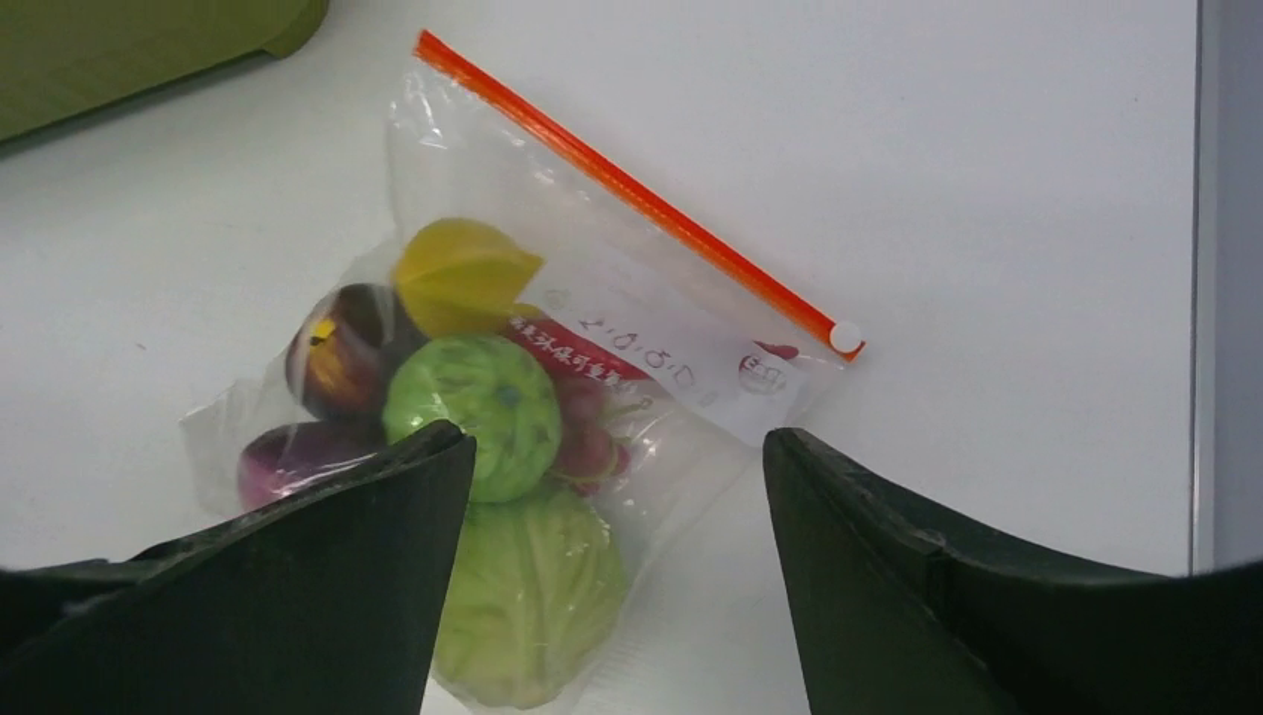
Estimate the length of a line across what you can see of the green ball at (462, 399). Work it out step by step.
Real size: about 7.5 cm
Edges: (408, 361), (553, 464)
Apparent size = sqrt((553 - 408)^2 + (464 - 361)^2) = 178 px
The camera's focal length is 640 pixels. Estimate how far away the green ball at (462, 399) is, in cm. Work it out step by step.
Distance = focal length * real size / apparent size = 640 * 7.5 / 178 = 27.0 cm
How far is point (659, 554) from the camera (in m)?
0.348
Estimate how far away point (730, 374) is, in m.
0.363
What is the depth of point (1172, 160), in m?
0.376
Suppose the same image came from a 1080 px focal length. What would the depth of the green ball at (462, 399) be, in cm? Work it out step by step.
Distance = focal length * real size / apparent size = 1080 * 7.5 / 178 = 45.5 cm
